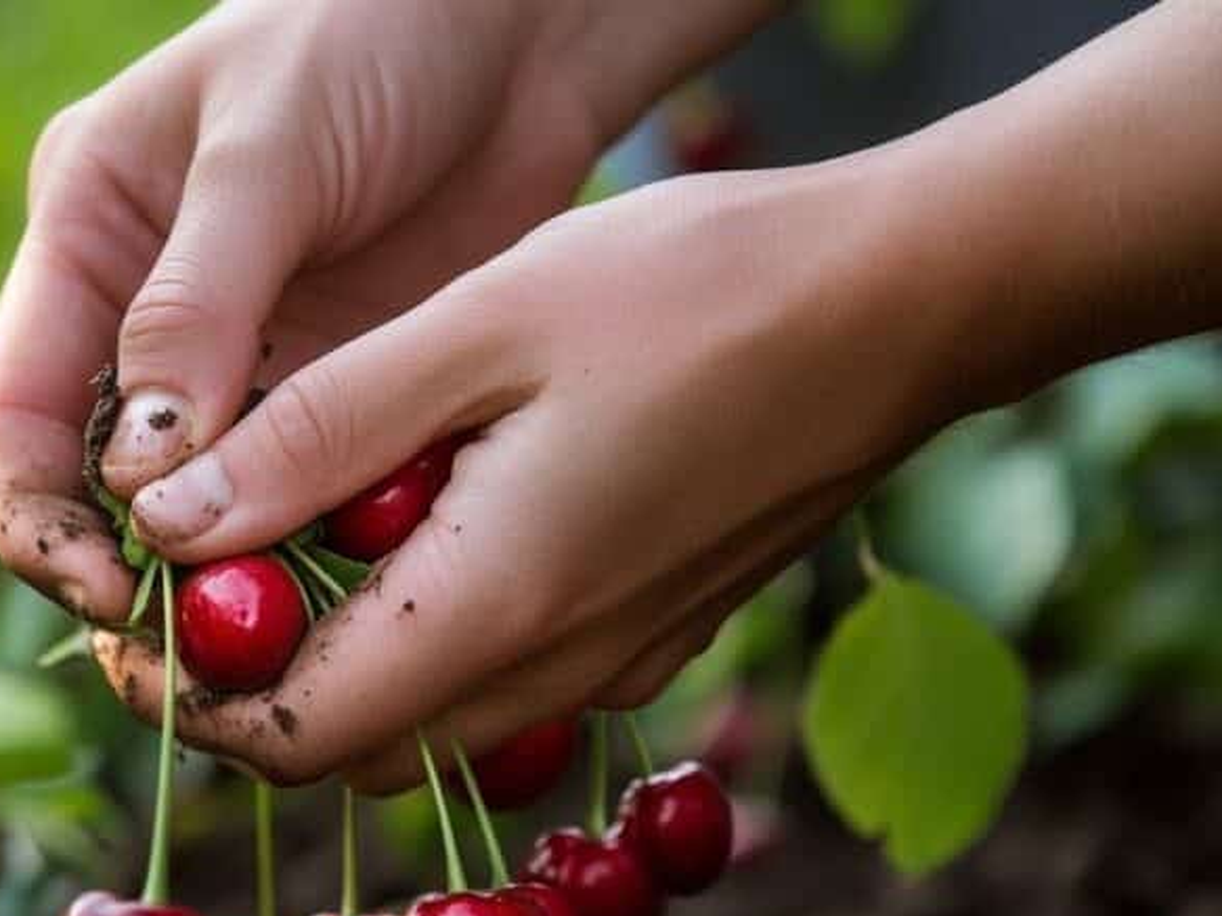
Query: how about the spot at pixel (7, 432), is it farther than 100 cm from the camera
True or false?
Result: false
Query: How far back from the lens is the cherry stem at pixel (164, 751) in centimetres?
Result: The depth of the cherry stem at pixel (164, 751) is 59.0 cm.
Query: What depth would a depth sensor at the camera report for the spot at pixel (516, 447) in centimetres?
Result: The distance between the camera and the spot at pixel (516, 447) comes out to 60.3 cm.
